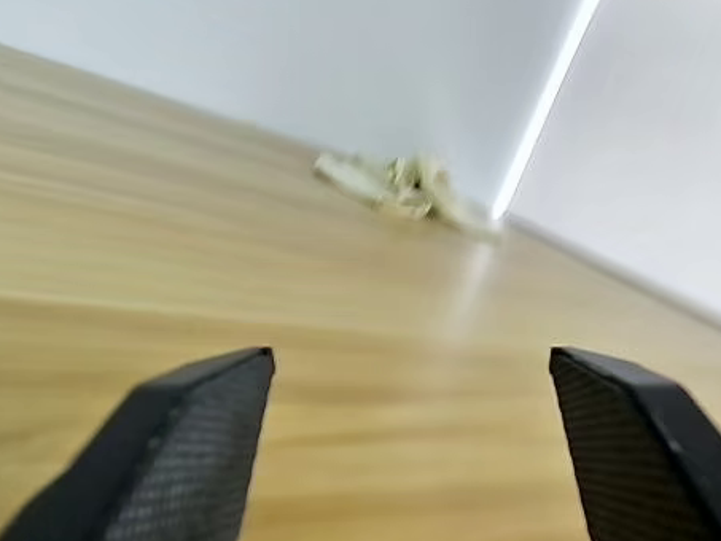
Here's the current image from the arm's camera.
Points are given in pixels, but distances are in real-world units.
Point (659, 452) and point (629, 163) are 91.4 centimeters apart.
From the look of it, point (659, 452) is 6.0 centimeters from the camera.
The distance from the camera to point (346, 171) is 67.7 centimeters.
From the viewpoint of this photo, point (650, 198) is 81.6 centimeters away.
The depth at point (142, 416) is 6.3 centimeters.
Seen from the camera, point (629, 163) lies at a depth of 84.6 centimeters.
